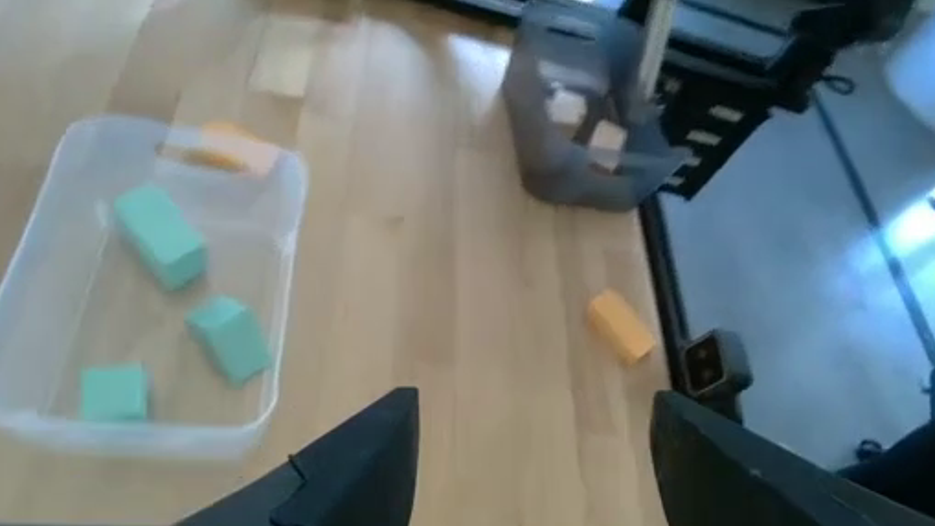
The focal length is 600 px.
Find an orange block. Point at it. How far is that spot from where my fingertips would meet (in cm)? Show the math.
Where the fingertips would meet: at (538, 420), depth ≈ 11.0 cm
Orange block: at (614, 319), depth ≈ 50.7 cm
Ahead = object depth - fingertip depth = 50.7 - 11.0 = 39.7 cm
Right of the fingertips ≈ 10.2 cm
Down from the fingertips ≈ -1.7 cm
Distance = √(ahead² + right² + down²) = √(39.7² + 10.2² + (-1.7)²) = 41.0 cm
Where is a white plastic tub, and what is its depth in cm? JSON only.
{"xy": [83, 311], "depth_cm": 37.9}
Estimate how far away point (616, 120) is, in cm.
64.7
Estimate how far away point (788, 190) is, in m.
2.322
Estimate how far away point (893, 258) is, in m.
2.301
